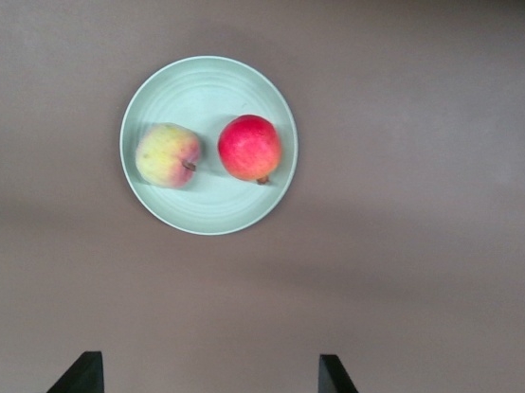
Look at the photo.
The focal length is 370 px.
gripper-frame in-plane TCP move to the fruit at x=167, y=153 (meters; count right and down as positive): (-0.070, -0.116)
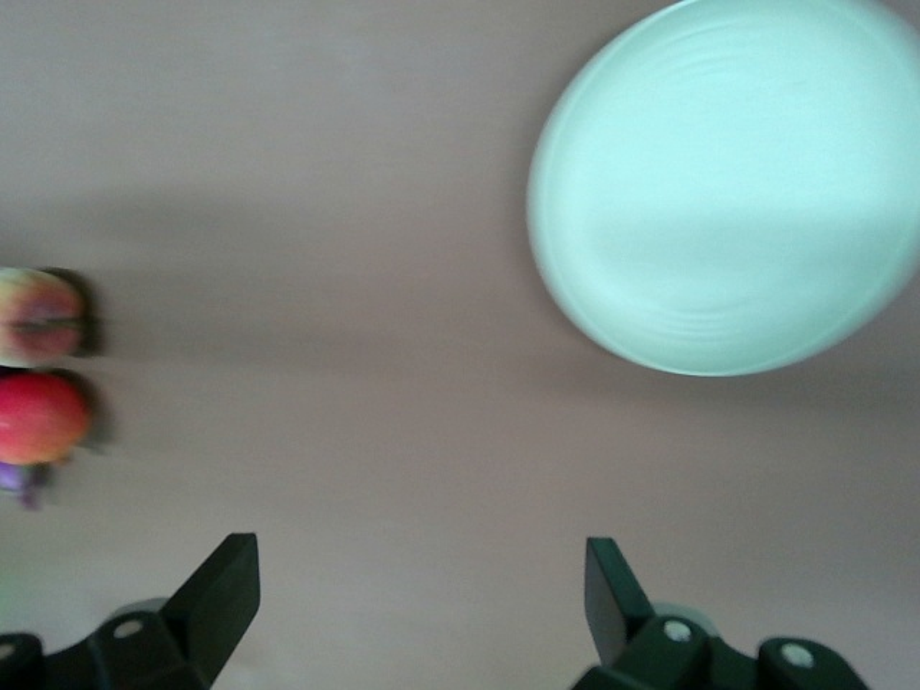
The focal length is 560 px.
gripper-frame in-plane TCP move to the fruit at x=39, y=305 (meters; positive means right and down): (-0.316, -0.061)
